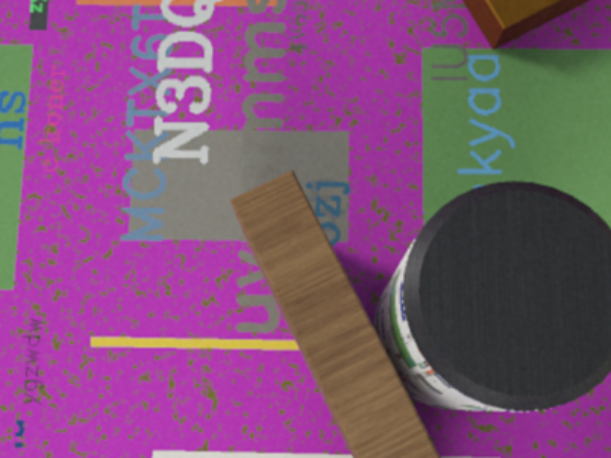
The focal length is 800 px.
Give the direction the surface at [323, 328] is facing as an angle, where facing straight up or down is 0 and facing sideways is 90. 0 deg
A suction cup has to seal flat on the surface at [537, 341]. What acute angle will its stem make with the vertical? 0 deg
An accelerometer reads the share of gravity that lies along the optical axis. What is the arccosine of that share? 13 deg
